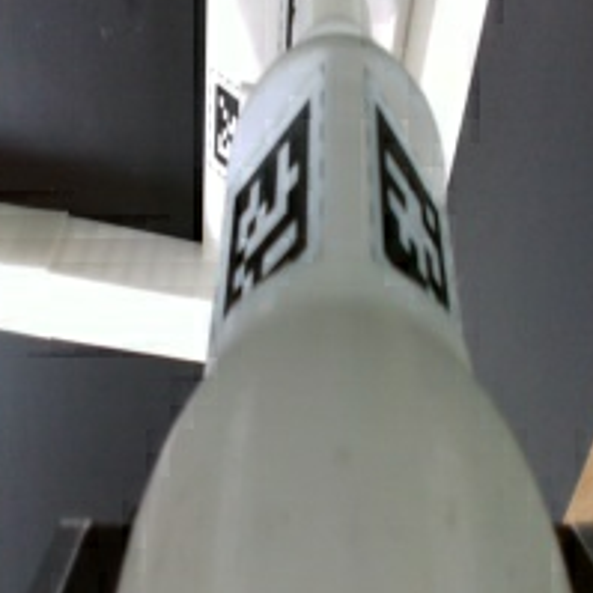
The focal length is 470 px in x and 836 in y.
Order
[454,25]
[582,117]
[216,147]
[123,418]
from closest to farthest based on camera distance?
[454,25] < [216,147] < [582,117] < [123,418]

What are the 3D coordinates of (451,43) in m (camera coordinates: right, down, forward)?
(0.061, -0.056, 0.187)

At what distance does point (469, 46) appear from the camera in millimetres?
188

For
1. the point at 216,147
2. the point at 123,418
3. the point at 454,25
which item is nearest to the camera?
the point at 454,25

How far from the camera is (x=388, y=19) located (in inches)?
7.82

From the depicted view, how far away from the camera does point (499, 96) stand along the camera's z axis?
0.229 meters

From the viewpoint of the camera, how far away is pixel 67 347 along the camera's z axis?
9.93 inches

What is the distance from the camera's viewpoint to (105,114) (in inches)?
8.50

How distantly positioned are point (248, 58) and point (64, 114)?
89mm

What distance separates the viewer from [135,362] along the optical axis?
0.848 ft

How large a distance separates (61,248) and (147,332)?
0.044 m

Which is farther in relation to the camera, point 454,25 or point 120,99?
point 120,99

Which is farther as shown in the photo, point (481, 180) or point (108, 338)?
point (481, 180)

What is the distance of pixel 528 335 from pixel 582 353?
0.037 metres

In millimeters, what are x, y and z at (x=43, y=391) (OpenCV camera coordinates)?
(-140, 30, 260)

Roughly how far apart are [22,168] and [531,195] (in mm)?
252

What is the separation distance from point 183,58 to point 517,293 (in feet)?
0.630

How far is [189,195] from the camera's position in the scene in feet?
0.757

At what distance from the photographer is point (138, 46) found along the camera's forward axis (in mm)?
208

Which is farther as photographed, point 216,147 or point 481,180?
point 481,180

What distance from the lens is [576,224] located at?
25.5 centimetres

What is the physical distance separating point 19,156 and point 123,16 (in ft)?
0.211

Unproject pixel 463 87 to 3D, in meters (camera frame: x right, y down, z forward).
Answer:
(0.068, -0.048, 0.193)
